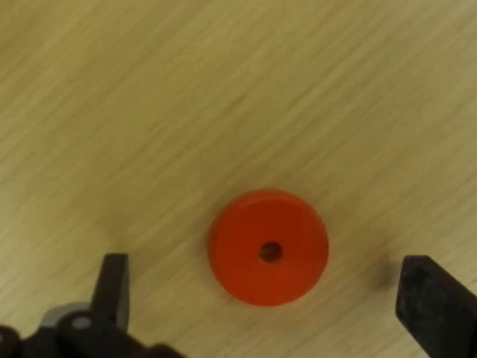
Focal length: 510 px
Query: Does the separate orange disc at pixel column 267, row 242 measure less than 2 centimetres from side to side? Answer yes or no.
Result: No
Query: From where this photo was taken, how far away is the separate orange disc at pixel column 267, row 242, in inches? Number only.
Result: 6.1
